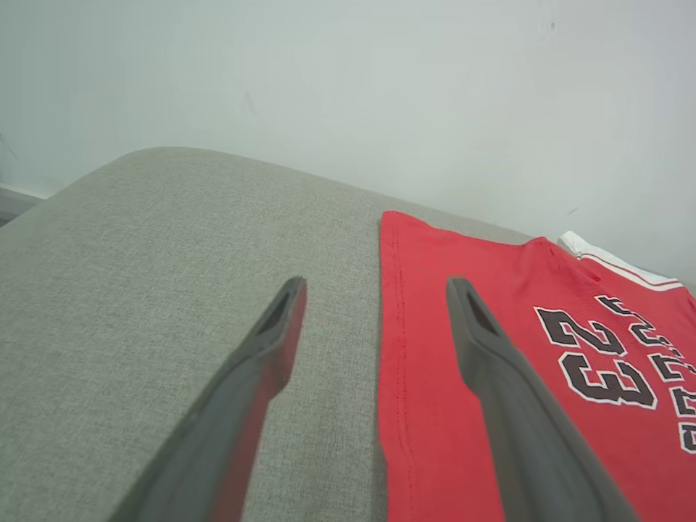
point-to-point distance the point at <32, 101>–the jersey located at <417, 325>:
70 centimetres.
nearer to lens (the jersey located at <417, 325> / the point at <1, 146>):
The jersey located at <417, 325>.
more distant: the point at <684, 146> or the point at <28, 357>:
The point at <684, 146>.
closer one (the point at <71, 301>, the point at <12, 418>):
The point at <12, 418>.
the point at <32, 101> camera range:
56 centimetres.
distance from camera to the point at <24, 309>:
21 centimetres.
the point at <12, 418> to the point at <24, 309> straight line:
7 centimetres.
